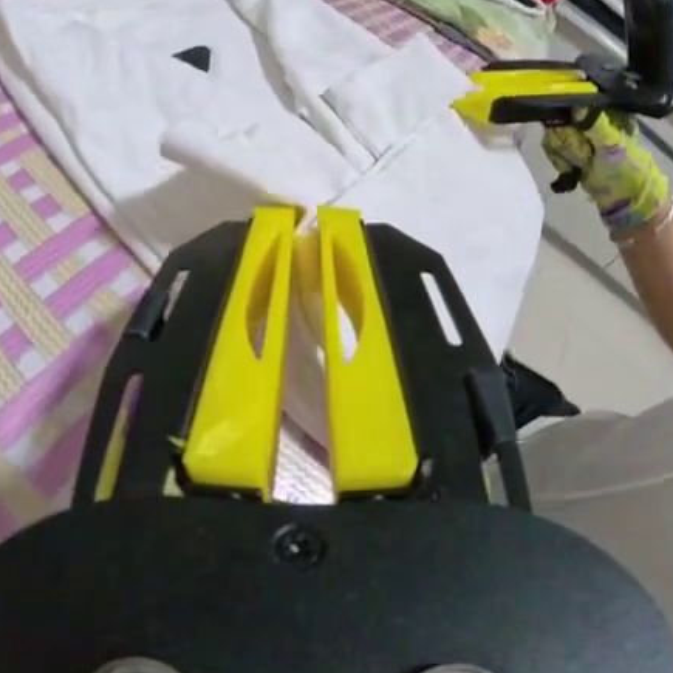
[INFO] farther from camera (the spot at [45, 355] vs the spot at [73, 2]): the spot at [73, 2]
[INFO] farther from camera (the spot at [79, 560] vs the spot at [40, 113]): the spot at [40, 113]
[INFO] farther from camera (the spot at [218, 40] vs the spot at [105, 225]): the spot at [218, 40]
